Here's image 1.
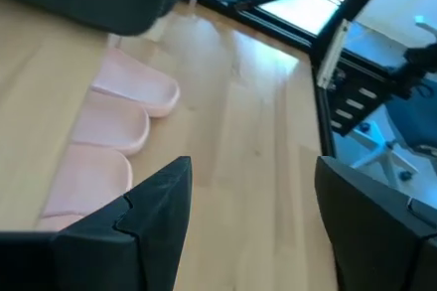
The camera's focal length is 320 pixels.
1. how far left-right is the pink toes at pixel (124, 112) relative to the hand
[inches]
left by 5.2
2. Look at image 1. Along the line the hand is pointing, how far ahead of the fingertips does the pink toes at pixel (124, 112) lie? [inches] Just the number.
11.8
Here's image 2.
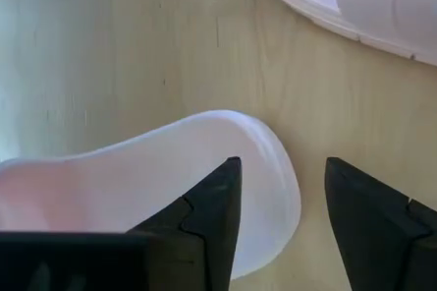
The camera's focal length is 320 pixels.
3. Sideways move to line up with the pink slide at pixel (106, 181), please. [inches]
left by 3.5
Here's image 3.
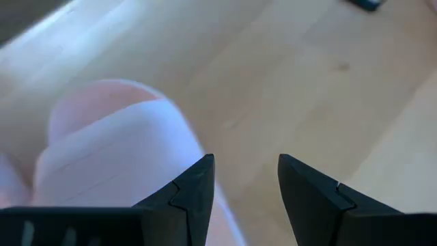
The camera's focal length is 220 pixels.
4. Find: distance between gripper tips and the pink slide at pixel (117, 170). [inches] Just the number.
4.1
